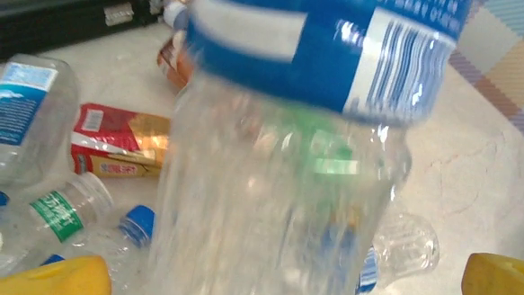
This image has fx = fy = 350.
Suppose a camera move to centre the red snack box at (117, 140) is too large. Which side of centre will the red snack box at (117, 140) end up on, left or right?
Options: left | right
right
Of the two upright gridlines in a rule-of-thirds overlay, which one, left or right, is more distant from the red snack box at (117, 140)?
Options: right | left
right
